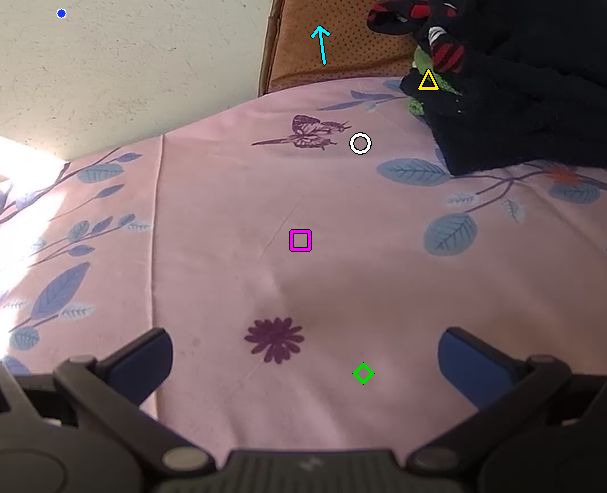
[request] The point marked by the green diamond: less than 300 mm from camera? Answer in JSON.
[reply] {"result": true}
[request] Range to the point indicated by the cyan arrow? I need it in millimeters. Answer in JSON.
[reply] {"result_mm": 371}
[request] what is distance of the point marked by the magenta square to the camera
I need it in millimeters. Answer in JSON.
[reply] {"result_mm": 237}
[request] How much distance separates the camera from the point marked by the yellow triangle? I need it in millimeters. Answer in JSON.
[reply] {"result_mm": 259}
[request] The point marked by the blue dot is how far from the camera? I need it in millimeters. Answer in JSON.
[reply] {"result_mm": 292}
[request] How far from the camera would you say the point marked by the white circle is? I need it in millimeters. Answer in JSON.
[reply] {"result_mm": 304}
